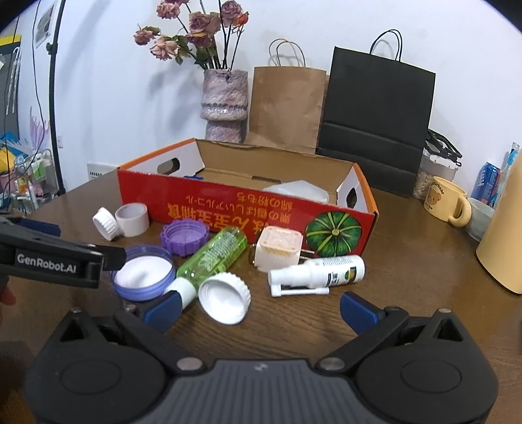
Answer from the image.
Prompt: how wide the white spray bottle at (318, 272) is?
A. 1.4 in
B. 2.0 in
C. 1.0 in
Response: A

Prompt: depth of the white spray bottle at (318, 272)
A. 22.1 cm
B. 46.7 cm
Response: A

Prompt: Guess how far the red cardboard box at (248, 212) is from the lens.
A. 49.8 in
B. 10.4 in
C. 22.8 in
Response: B

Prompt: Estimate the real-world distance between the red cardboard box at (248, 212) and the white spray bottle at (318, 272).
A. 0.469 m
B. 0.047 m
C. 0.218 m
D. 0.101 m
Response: D

